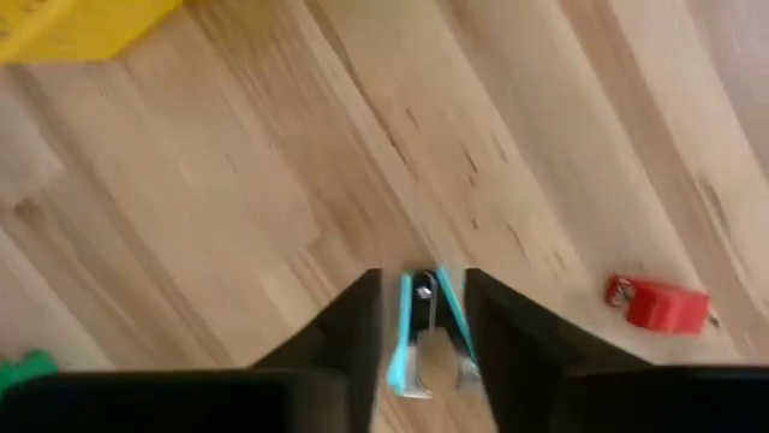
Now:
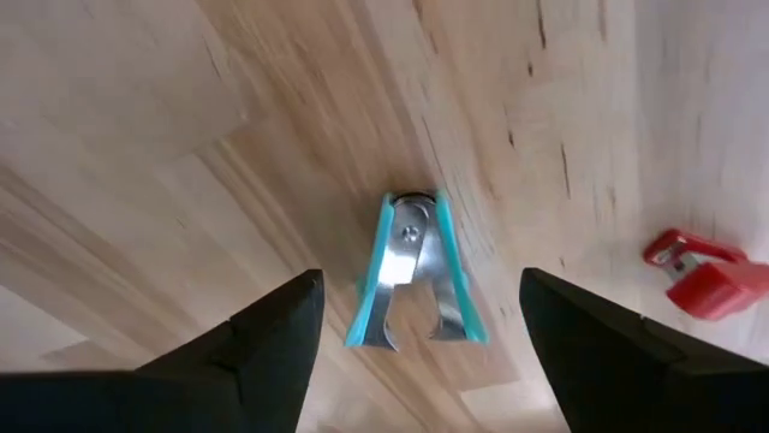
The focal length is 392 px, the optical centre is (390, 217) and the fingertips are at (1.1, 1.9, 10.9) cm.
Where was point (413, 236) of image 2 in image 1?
[426, 295]
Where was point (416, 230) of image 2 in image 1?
[427, 291]
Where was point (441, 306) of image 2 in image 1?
[461, 359]
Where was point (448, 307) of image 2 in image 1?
[466, 359]
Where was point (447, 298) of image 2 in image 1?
[463, 352]
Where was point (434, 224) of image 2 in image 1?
[440, 290]
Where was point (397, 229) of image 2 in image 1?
[414, 292]
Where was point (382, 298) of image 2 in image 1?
[413, 351]
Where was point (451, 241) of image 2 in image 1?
[453, 301]
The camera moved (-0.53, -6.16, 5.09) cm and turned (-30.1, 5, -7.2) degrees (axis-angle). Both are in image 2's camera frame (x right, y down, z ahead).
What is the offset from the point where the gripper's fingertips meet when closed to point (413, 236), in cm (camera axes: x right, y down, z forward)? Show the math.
In image 1: (426, 295)
Lens distortion: small
Without the rotation = (426, 295) rotated by (30.1, -5, 7.2) degrees = (395, 86)
Disparity in y = 86 - 236 = -150 px
Pixels from centre = 86 - 217 = -131 px
Depth = (focal length · move down - pixels from centre · move ahead) / disparity = (392 · (-6.16) - (-131) · 5.09) / (-150) = (-2414.72 - (-666.79)) / (-150) = -1747.93 / (-150) = 11.7 cm
Right of the camera = (x - centre x) · depth / focal length = (413 - 390) · 11.7 / 392 = 0.7 cm
Down from the camera = (y - centre y) · depth / focal length = (236 - 217) · 11.7 / 392 = 0.6 cm
From the fingertips = (right, down, depth) - fingertips = (0.7, 0.6, 11.7) - (1.1, 1.9, 10.9) = (-0.4, -1.3, 0.8) cm
Between the fingers? maybe
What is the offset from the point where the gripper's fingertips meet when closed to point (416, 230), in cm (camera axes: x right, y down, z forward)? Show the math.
In image 1: (427, 291)
Lens distortion: small
Without the rotation = (427, 291) rotated by (30.1, -5, 7.2) degrees = (396, 82)
Disparity in y = 82 - 230 = -148 px
Pixels from centre = 82 - 217 = -135 px
Depth = (focal length · move down - pixels from centre · move ahead) / disparity = (392 · (-6.16) - (-135) · 5.09) / (-148) = (-2414.72 - (-687.15)) / (-148) = -1727.57 / (-148) = 11.7 cm
Right of the camera = (x - centre x) · depth / focal length = (416 - 390) · 11.7 / 392 = 0.8 cm
Down from the camera = (y - centre y) · depth / focal length = (230 - 217) · 11.7 / 392 = 0.4 cm
From the fingertips = (right, down, depth) - fingertips = (0.8, 0.4, 11.7) - (1.1, 1.9, 10.9) = (-0.3, -1.5, 0.8) cm
Between the fingers? maybe
